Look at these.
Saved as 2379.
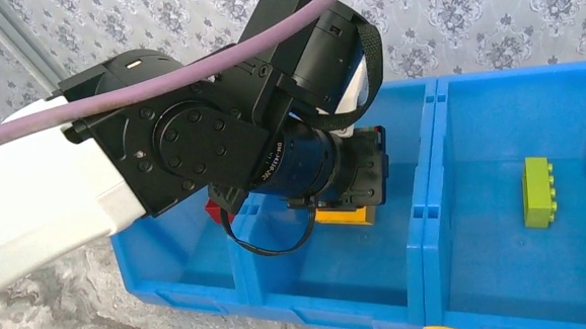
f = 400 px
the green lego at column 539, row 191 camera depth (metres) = 0.367
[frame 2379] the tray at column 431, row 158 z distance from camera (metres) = 0.327
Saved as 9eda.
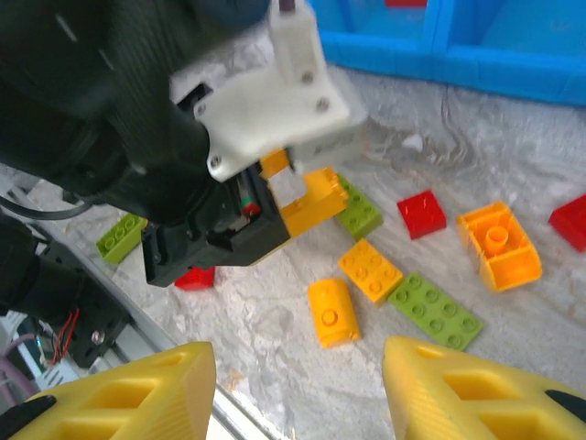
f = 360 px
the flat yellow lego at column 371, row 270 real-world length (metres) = 0.049
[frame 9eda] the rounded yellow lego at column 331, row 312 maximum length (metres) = 0.050
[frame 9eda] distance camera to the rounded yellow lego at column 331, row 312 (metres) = 0.273
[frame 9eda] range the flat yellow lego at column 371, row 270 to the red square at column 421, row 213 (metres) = 0.063
